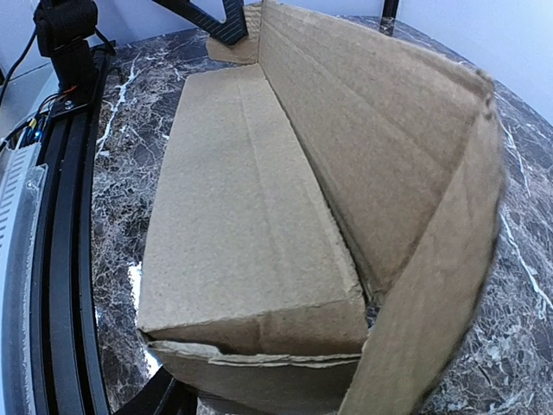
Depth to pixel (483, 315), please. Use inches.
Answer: Roughly 6.6 in.
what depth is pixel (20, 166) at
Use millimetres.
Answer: Roughly 256 mm.
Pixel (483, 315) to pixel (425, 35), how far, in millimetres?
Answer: Roughly 670 mm.
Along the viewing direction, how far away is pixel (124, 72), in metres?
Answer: Roughly 0.394 m.
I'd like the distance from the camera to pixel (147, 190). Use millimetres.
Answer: Roughly 236 mm.
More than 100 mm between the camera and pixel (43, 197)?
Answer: Yes.
